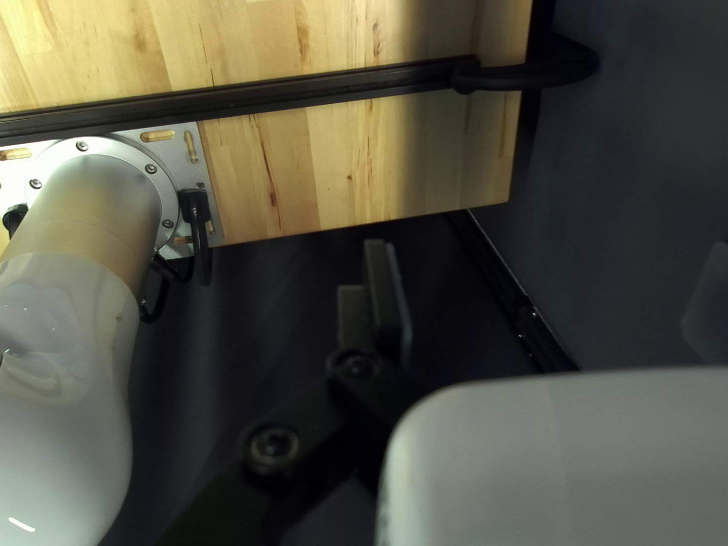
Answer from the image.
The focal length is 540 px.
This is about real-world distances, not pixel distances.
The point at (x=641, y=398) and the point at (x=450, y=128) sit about 434 mm from each other.
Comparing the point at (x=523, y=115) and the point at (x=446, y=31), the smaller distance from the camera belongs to the point at (x=446, y=31).
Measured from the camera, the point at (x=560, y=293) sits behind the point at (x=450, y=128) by 119 mm.
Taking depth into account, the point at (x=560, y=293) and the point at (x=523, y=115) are 196 mm apart.
